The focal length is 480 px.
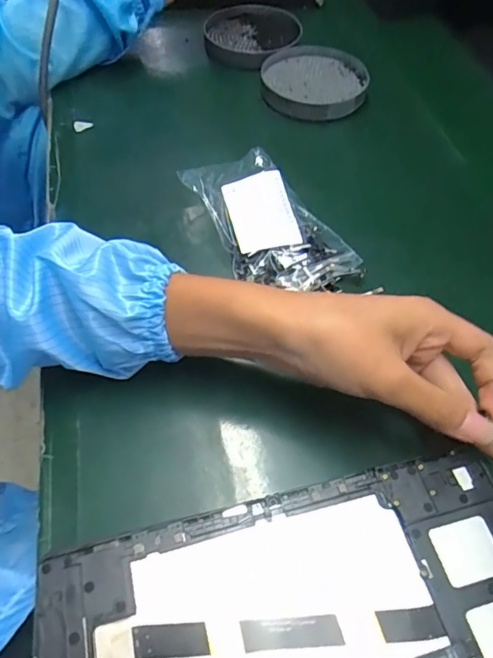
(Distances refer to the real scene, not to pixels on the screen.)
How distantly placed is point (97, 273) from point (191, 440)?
11.7 cm

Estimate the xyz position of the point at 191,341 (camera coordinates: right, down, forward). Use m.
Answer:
(-0.032, 0.007, 0.286)

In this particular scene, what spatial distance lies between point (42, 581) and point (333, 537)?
14.4cm

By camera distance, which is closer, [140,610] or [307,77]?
[140,610]

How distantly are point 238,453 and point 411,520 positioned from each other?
10.5 cm

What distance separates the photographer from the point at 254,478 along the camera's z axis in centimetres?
29.0

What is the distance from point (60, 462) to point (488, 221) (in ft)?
1.320

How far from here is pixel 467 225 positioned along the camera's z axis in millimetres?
432

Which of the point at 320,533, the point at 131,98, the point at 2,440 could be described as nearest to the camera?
the point at 320,533

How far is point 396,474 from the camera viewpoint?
266mm

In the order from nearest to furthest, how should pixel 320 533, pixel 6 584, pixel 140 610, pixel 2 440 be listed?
pixel 140 610 < pixel 320 533 < pixel 6 584 < pixel 2 440

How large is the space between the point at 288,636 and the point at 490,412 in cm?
15.0

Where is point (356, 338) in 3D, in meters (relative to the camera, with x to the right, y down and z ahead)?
(0.057, 0.005, 0.248)

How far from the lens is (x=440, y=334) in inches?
10.25

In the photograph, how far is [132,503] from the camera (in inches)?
10.80

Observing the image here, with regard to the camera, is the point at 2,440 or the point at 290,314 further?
the point at 2,440

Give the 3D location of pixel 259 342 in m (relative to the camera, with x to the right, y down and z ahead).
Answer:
(0.007, 0.008, 0.271)

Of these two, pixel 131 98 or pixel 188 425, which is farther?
pixel 131 98

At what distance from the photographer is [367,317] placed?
0.835ft

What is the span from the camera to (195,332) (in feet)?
0.915

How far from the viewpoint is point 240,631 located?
8.80 inches

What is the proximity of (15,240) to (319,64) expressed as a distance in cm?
42.1

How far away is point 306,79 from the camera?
0.531 metres
